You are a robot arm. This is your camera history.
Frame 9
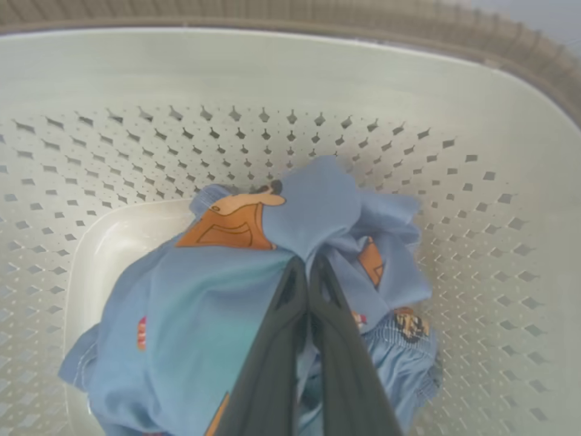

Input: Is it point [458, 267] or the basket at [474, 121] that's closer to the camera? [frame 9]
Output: The basket at [474, 121].
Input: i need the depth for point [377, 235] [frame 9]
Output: About 4.6 inches.
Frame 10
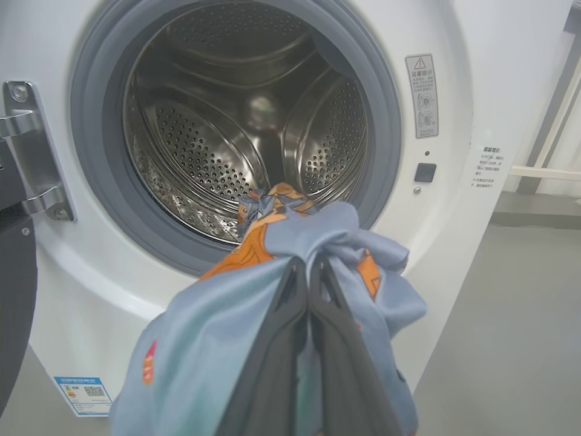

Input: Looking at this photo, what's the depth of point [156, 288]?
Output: About 15.1 inches.
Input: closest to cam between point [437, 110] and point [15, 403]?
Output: Point [437, 110].
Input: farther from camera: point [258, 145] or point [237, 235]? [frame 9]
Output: Point [258, 145].
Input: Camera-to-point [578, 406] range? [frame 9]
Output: About 3.9 inches.
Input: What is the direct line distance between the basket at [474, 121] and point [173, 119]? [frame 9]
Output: About 5.0 inches.
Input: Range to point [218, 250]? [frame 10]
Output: About 16.6 inches.
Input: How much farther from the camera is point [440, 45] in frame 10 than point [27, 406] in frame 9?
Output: 4.0 inches.
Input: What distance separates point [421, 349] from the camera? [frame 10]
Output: About 17.8 inches.
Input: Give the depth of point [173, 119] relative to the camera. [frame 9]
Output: About 5.2 inches.
